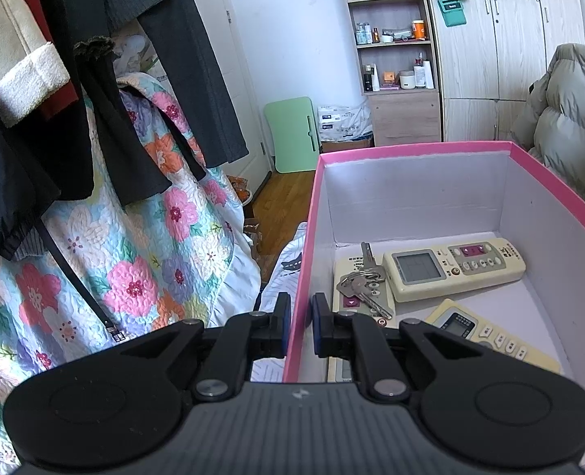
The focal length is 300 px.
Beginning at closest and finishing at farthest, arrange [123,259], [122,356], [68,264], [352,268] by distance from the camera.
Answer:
[122,356]
[352,268]
[68,264]
[123,259]

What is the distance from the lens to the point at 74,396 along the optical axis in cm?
4.8

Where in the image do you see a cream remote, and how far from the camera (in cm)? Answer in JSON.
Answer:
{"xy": [454, 268], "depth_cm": 24.4}

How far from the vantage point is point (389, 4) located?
1416 millimetres

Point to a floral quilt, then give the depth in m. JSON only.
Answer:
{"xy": [132, 262], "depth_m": 0.653}

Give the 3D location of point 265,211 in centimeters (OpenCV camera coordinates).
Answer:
(-17.5, -17.0, 197.2)

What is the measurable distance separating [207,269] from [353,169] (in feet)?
2.680

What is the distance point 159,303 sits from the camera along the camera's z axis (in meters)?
0.739

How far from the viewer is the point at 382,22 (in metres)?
1.535

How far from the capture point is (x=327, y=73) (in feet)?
6.263

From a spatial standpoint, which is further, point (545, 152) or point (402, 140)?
point (402, 140)

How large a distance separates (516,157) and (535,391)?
0.270 m

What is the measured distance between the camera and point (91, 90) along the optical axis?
620 mm

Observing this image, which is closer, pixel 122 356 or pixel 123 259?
pixel 122 356

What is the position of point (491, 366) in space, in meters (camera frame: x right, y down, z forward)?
(0.049, 0.032, 0.058)

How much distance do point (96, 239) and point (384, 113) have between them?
5.586 ft

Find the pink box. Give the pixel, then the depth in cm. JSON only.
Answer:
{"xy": [417, 148], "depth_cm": 26.1}

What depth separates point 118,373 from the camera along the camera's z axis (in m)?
0.059

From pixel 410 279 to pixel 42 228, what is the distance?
652mm

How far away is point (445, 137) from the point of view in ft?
5.431
